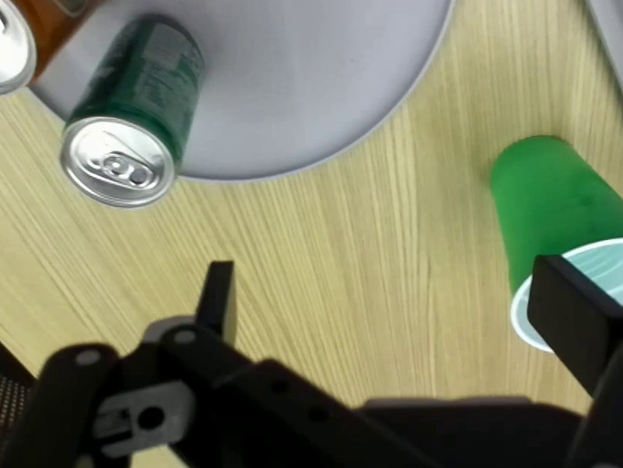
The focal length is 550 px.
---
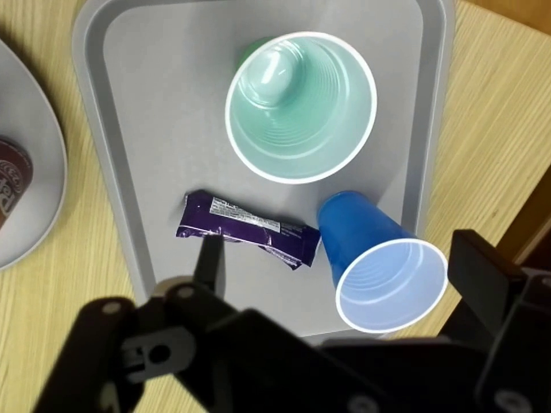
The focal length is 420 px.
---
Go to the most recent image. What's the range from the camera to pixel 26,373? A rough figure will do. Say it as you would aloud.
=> four hundred sixty-nine millimetres
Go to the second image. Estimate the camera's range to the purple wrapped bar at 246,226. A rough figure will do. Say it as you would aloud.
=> three hundred eighty-nine millimetres
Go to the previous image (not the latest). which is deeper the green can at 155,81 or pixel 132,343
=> pixel 132,343
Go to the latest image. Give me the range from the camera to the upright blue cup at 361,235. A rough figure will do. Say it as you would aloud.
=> three hundred forty-eight millimetres
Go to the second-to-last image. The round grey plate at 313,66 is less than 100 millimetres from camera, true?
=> no
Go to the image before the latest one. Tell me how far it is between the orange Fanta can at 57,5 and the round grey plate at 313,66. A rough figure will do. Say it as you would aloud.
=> one hundred fifty millimetres
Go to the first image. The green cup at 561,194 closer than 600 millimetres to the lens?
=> yes
